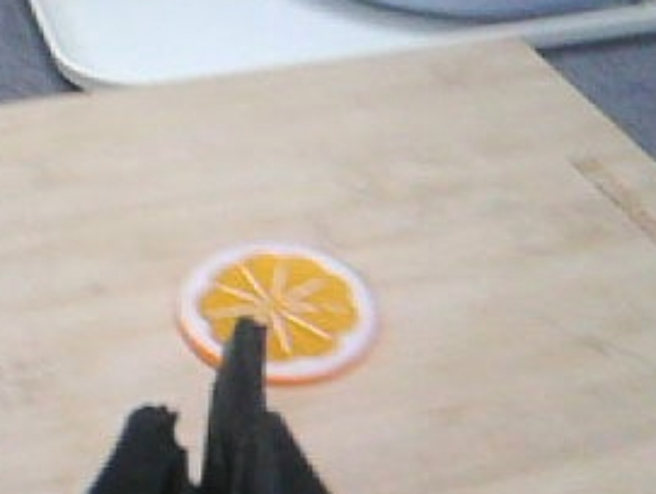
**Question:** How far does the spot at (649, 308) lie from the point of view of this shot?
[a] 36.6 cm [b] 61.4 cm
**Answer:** [a]

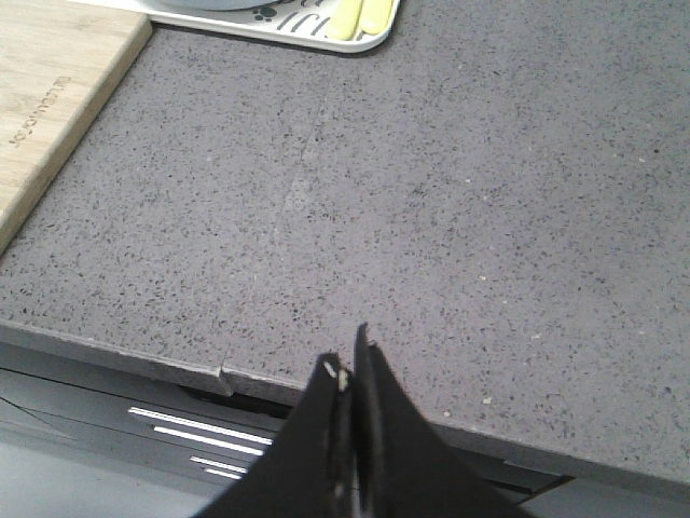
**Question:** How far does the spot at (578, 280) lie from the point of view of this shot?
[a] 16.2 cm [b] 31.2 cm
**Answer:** [b]

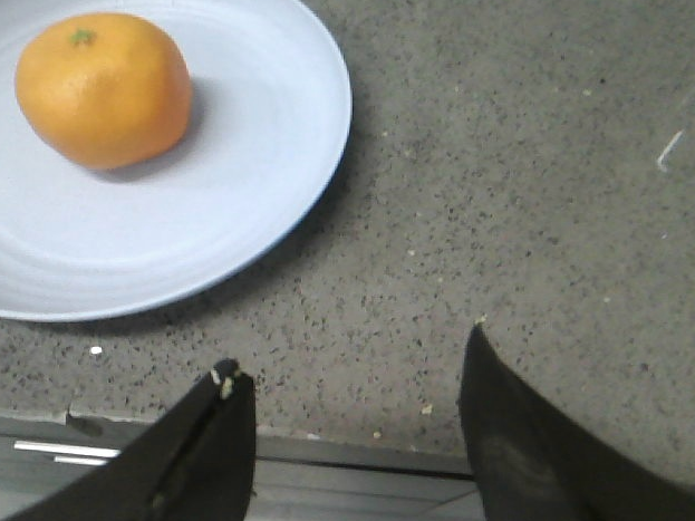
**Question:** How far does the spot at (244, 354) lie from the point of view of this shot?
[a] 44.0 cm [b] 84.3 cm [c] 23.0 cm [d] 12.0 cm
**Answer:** [c]

